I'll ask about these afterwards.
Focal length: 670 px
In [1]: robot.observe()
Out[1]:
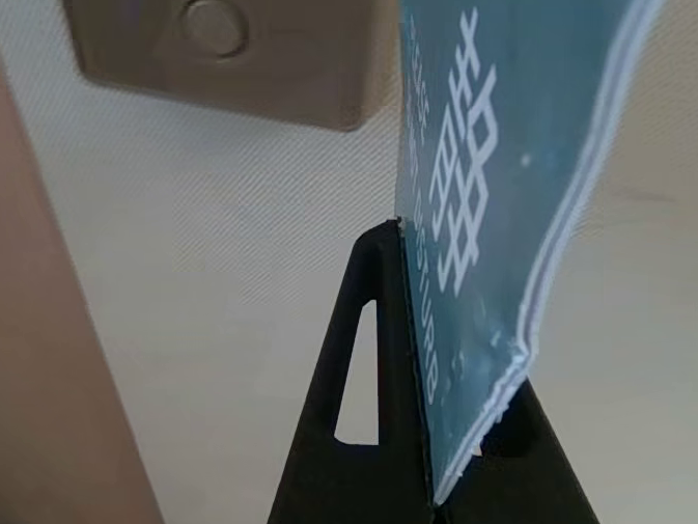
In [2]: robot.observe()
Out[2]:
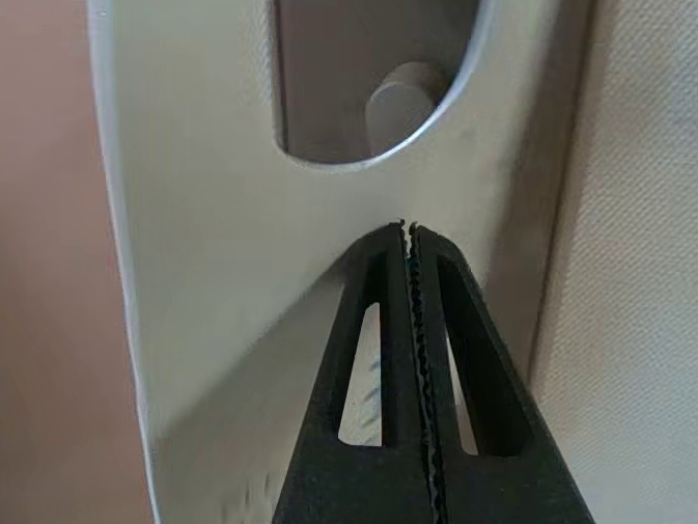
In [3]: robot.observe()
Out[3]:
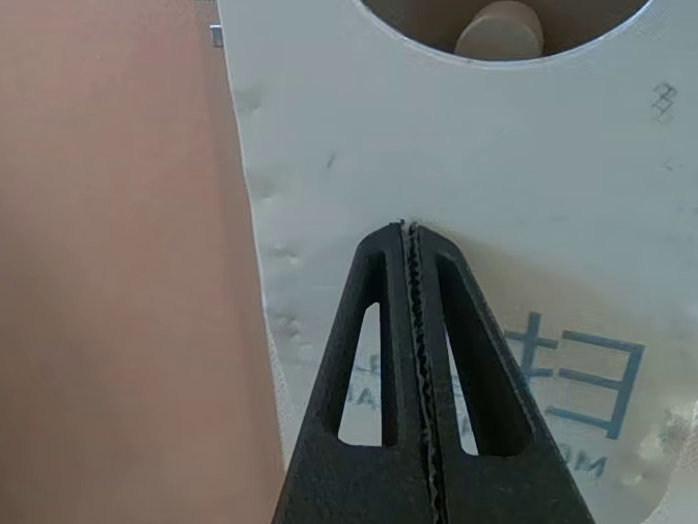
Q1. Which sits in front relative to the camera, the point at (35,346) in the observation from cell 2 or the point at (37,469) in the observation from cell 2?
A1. the point at (35,346) in the observation from cell 2

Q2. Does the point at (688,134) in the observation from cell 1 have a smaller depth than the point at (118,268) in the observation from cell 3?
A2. yes

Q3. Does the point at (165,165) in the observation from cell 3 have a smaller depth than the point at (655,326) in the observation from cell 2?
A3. no

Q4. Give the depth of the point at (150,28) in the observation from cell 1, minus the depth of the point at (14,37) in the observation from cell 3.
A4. -14.3 cm

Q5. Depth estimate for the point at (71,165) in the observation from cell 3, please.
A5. 32.0 cm

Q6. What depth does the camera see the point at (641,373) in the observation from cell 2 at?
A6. 20.1 cm

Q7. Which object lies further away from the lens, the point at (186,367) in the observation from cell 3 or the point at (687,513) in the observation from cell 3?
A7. the point at (186,367) in the observation from cell 3

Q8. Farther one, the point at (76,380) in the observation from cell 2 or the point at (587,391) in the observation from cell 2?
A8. the point at (76,380) in the observation from cell 2

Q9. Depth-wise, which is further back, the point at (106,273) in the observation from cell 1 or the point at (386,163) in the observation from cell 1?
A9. the point at (106,273) in the observation from cell 1

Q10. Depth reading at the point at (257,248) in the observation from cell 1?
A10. 22.9 cm

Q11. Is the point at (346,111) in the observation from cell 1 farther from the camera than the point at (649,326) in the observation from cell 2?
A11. no

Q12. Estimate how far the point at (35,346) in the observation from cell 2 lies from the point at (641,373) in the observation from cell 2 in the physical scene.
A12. 34.8 cm

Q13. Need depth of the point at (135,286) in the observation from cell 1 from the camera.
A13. 26.0 cm

